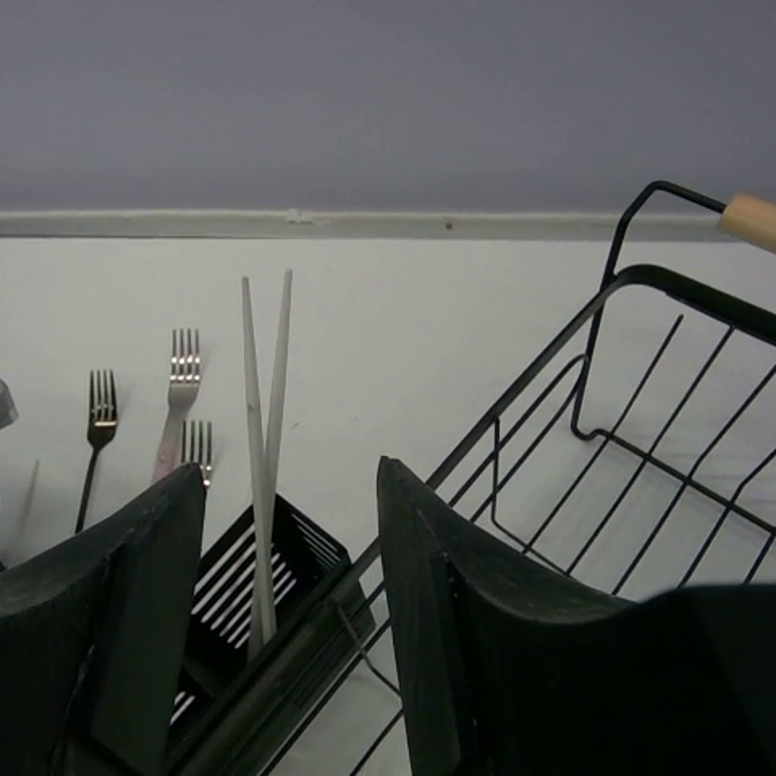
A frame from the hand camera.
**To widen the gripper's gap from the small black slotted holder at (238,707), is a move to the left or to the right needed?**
right

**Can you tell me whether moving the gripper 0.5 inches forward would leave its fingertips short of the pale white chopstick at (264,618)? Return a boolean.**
true

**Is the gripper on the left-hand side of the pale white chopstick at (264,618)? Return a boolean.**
false

